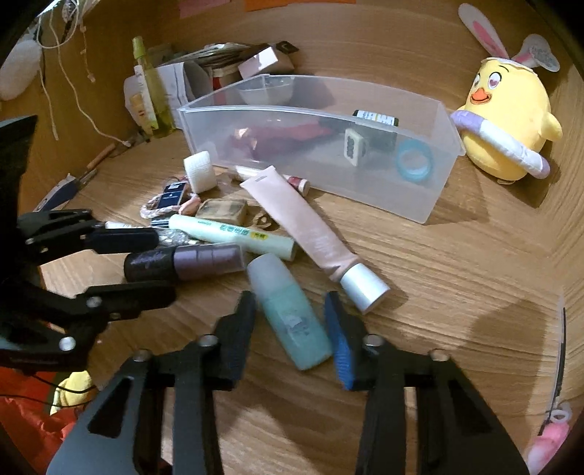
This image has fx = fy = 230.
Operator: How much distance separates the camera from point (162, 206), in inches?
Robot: 7.3
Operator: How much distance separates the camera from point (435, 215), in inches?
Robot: 6.6
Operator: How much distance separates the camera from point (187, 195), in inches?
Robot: 7.6
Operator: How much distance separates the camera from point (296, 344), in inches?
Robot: 4.1
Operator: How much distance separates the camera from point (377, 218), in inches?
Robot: 6.7
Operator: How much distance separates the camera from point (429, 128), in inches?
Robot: 8.6
